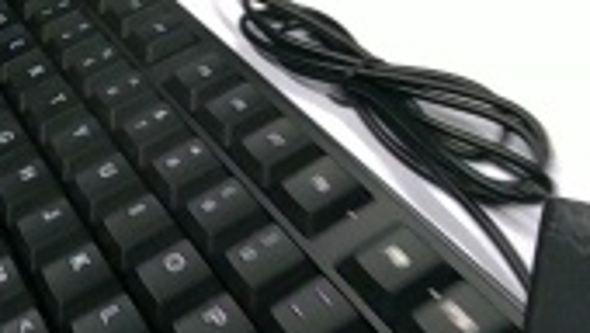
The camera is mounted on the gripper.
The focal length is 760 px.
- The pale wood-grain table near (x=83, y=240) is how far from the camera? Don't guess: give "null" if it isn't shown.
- null
- dist the spot at pixel (x=366, y=189) to the keys near (x=147, y=195)? Don't guess: give "null" if it isn't shown.
- Approximately 2.1 in
- If I'm looking through this camera, how far away is the spot at pixel (x=67, y=88)?
- Approximately 8.8 in
